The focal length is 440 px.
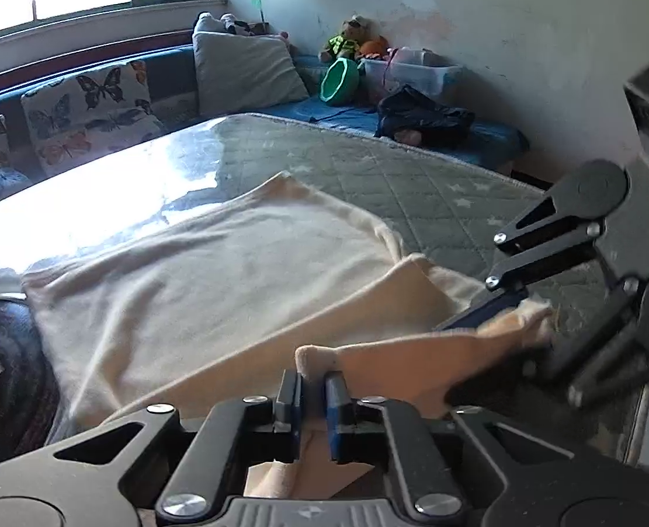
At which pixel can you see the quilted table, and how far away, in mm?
(415, 192), 448 mm

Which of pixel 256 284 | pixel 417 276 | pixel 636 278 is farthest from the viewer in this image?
pixel 256 284

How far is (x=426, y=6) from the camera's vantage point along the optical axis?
1.901m

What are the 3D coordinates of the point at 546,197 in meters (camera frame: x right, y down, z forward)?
(0.128, -0.038, 0.225)

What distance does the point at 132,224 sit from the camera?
15.39 inches

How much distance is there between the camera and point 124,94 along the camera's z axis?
169.8 centimetres

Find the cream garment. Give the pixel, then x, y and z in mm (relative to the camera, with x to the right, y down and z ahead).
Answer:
(205, 297), at (-82, 24, 292)

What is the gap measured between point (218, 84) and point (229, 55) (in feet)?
0.572

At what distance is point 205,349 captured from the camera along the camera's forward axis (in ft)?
0.815

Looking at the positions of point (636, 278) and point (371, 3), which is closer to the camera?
point (636, 278)

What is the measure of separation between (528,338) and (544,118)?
199.0 centimetres

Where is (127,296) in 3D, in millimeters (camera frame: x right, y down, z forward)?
(-141, 23, 289)

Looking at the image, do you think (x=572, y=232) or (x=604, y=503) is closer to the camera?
(x=604, y=503)

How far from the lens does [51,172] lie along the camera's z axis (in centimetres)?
143.8

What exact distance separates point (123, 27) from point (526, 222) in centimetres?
284.4

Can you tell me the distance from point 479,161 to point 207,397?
59.81 inches

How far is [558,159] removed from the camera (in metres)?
1.823

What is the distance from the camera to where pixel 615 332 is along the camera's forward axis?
0.162 meters

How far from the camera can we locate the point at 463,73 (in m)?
1.933
